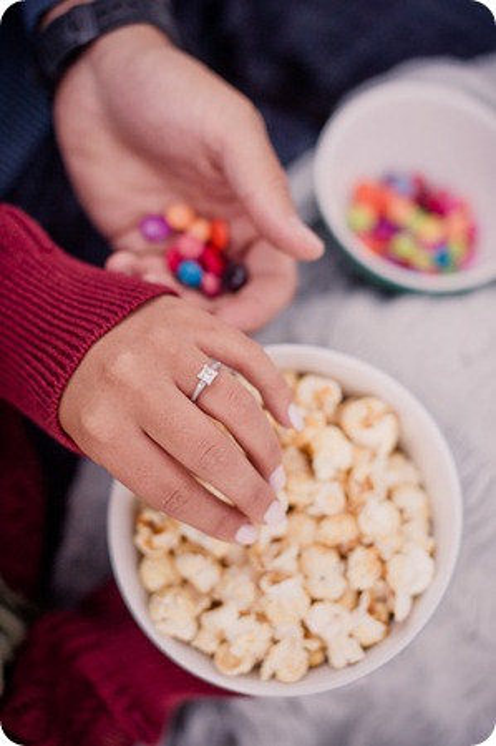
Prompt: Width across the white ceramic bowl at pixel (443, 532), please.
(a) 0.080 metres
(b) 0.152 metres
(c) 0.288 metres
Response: (b) 0.152 metres

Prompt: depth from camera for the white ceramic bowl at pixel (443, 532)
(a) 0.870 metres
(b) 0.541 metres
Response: (b) 0.541 metres

